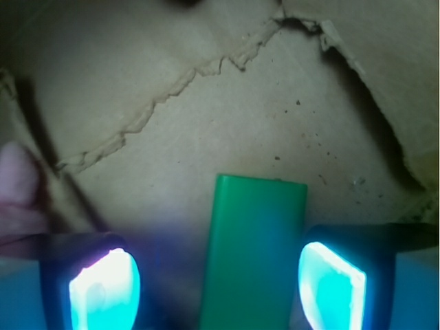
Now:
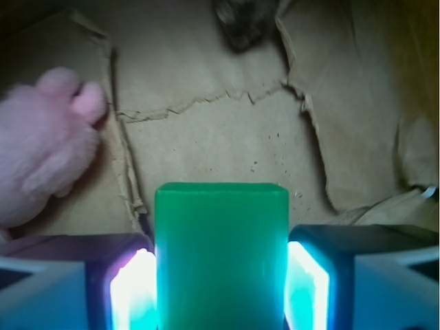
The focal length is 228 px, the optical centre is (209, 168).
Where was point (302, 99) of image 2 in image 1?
[317, 32]
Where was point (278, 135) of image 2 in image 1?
[298, 102]
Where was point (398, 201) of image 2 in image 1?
out of view
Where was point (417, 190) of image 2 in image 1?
out of view
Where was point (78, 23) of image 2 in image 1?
out of view
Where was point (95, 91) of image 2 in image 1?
[11, 154]
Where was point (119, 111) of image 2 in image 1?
[60, 162]
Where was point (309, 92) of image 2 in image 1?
[325, 17]
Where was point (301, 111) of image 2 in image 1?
[323, 50]
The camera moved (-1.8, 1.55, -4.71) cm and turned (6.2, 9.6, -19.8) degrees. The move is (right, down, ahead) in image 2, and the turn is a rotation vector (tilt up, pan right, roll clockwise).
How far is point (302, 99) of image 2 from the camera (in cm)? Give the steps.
Match in image 1: (317, 32)
Lens distortion: too large to triangulate
Depth ≈ 14.0 cm
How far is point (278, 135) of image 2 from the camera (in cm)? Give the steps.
Match in image 1: (298, 102)
Lens distortion: small
Without the rotation = (298, 102) rotated by (-6.2, -9.6, 19.8) degrees = (267, 155)
Shift in y = 155 − 135 = 20 px
Pixels from centre = 155 − 168 = -13 px
Depth = (focal length × move down − pixels from centre × move ahead) ÷ shift = (228 × 1.55 − (-13) × (-4.71)) ÷ 20 = (353.4 − 61.23) ÷ 20 = 292.17 ÷ 20 = 14.6 cm
